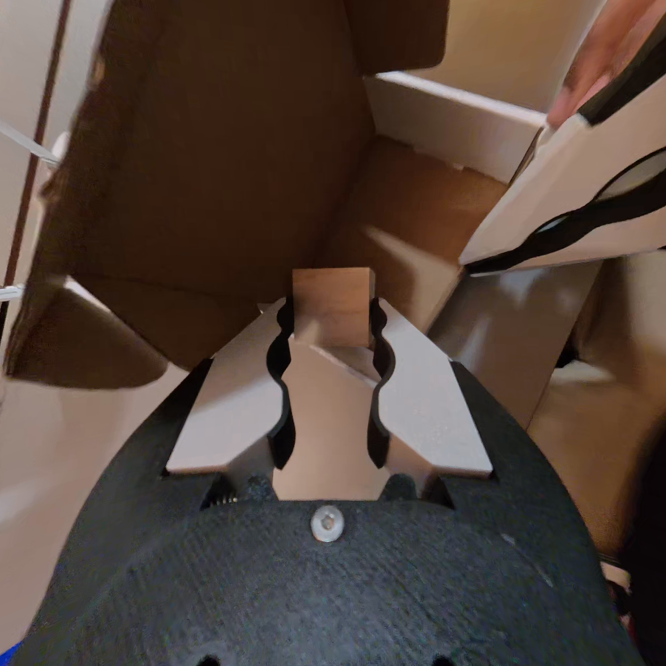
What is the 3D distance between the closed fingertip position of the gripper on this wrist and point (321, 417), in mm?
110

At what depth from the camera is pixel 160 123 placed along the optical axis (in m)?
0.090

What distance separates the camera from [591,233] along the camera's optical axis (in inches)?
4.20

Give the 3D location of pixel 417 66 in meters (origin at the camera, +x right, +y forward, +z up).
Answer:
(0.043, 0.141, 0.135)

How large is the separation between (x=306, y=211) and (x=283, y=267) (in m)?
0.039

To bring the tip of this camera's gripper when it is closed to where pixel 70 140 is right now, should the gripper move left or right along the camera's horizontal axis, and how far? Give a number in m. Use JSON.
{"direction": "left", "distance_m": 0.067}

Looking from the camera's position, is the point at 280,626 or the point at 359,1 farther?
the point at 359,1

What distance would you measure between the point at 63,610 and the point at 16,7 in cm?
67.1

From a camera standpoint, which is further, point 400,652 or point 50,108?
point 50,108

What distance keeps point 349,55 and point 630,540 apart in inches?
14.54

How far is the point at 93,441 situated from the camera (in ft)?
1.030

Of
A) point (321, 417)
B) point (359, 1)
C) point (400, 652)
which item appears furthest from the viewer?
point (321, 417)

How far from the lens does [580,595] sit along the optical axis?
4.5 cm

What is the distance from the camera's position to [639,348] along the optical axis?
21.2 cm

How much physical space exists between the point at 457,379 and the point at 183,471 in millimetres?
78

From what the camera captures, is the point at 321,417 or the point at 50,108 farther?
the point at 50,108

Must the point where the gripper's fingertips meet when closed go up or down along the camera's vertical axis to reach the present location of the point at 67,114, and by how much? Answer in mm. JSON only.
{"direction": "up", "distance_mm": 241}

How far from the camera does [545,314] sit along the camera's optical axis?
176 mm

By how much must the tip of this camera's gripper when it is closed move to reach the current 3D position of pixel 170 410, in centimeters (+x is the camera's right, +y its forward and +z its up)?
(-4.4, -7.6, -3.6)

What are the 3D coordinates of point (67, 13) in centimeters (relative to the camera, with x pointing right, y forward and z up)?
(-31.1, 32.8, 37.5)

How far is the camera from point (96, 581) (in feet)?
0.152

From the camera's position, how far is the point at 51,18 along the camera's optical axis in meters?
0.337

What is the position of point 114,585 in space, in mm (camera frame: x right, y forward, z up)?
(-34, 43, -39)

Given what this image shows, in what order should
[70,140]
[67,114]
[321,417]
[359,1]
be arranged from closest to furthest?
[70,140], [359,1], [321,417], [67,114]

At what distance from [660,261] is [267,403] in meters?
0.293

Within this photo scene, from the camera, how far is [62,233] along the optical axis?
7.8cm

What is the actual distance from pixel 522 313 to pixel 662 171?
0.297 feet
